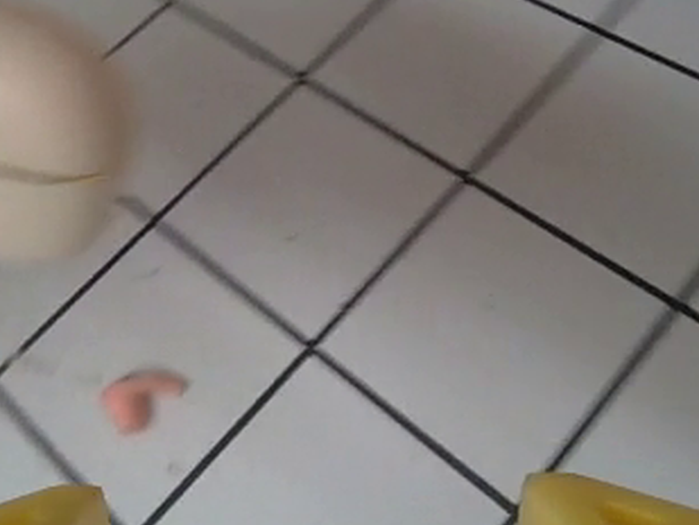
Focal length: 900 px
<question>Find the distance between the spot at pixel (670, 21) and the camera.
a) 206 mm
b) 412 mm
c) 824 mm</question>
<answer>b)</answer>
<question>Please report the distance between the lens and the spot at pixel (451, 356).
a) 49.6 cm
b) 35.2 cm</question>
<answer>b)</answer>
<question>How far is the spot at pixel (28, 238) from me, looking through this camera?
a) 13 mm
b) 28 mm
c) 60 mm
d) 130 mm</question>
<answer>d)</answer>
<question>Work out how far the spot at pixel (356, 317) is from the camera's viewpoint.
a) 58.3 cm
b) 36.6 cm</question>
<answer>b)</answer>
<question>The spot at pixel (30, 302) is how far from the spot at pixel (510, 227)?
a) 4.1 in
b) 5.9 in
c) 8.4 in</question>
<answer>c)</answer>
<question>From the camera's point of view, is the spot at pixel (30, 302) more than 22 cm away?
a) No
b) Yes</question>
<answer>b)</answer>
